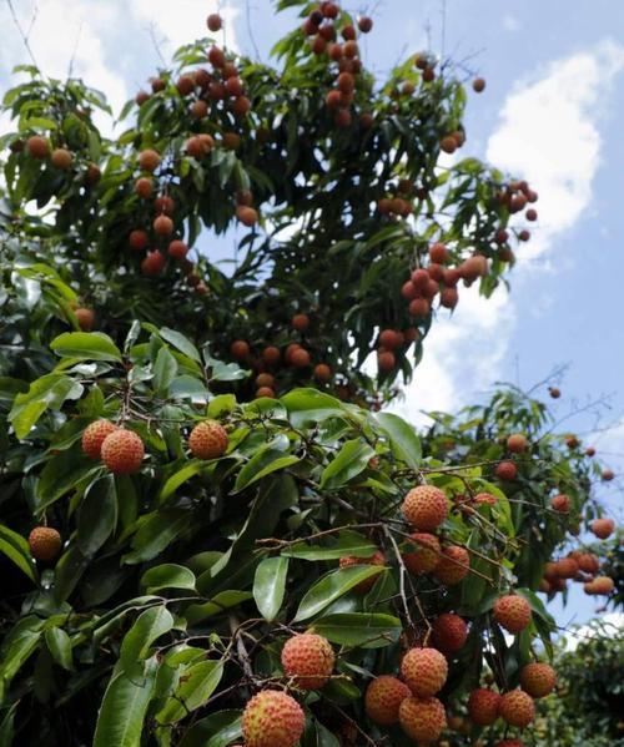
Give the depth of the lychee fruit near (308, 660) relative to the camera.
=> Estimated at 75.1 centimeters.
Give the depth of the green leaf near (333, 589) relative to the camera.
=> Estimated at 82.0 centimeters.
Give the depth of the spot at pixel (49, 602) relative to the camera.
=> Estimated at 99.1 centimeters.
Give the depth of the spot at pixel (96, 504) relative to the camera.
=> Estimated at 96.7 centimeters.
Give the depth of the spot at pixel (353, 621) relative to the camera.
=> Estimated at 80.4 centimeters.
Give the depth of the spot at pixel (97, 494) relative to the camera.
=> Estimated at 96.8 centimeters.
